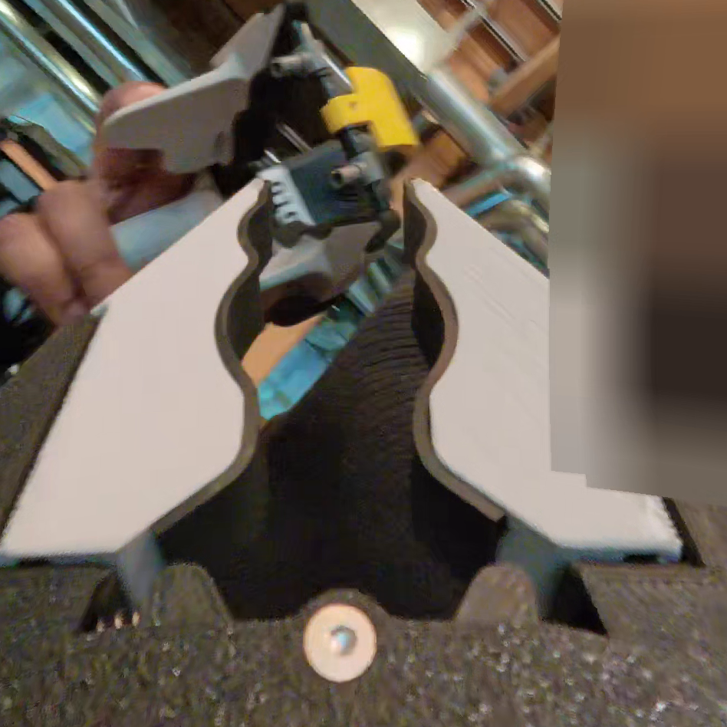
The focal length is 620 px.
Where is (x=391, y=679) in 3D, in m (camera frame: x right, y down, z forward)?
(0.002, 0.024, 0.056)

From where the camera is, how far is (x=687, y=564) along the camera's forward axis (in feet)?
0.23

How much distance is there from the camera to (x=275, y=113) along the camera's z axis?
201mm

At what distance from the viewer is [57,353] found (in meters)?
0.09

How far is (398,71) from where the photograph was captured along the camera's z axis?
258.8cm

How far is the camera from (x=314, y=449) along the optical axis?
0.958ft

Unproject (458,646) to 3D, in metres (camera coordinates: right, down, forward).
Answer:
(0.008, 0.022, 0.057)

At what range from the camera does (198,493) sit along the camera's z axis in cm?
7.1

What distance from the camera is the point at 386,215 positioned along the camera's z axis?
15.6 centimetres

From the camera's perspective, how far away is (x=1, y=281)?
0.684ft

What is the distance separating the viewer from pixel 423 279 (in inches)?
3.99
